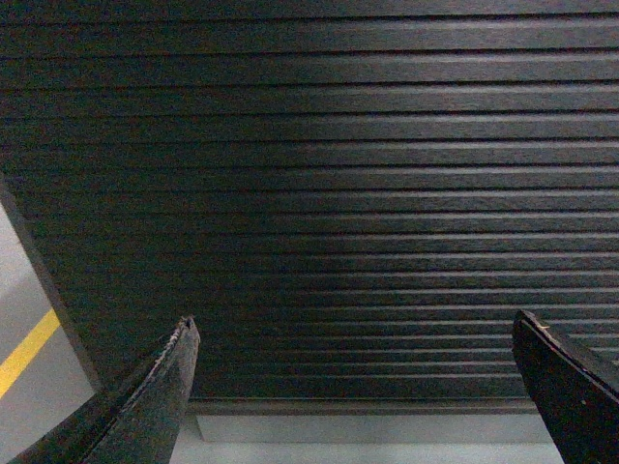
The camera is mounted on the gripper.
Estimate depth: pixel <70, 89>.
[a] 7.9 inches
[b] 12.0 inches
b
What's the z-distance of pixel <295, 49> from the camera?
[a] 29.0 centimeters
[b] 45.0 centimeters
a
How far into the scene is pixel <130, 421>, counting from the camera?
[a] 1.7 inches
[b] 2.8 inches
b
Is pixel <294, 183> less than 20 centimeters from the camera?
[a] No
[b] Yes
a
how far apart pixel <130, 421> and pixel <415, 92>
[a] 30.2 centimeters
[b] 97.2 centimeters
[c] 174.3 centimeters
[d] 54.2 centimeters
a
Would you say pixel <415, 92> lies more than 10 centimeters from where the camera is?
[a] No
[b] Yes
b
